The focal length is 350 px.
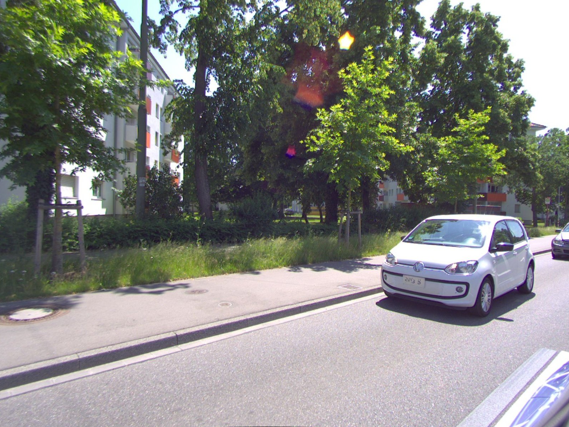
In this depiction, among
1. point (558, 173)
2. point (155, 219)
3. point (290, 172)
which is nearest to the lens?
point (155, 219)

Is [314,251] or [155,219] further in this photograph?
[155,219]

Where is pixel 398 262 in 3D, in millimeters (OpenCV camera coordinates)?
(1896, 779, 6005)

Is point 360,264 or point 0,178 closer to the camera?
point 0,178

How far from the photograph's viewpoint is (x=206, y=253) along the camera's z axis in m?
7.95

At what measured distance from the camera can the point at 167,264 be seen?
6890mm

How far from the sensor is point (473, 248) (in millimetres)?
5569

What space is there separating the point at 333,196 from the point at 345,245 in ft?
37.6

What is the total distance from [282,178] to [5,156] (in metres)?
14.2

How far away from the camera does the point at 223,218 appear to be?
12975mm

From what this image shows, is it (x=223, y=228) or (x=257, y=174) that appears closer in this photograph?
(x=223, y=228)

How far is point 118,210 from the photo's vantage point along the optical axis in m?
25.4

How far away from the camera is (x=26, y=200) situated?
9.10m

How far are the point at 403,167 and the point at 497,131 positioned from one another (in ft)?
35.5

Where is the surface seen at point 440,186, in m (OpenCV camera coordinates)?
(7.25, -1.22, 16.75)

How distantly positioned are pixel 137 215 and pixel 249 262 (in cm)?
519

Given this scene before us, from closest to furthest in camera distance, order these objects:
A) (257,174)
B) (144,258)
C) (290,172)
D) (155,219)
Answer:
1. (144,258)
2. (155,219)
3. (290,172)
4. (257,174)

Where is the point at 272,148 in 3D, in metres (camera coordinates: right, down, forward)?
(-0.66, -3.33, 18.72)

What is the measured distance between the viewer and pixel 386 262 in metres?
6.10

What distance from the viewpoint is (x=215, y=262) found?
7464 millimetres

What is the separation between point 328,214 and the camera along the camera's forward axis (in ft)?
72.5

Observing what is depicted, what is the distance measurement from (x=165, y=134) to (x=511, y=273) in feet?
44.5

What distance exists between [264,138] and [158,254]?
16963 millimetres
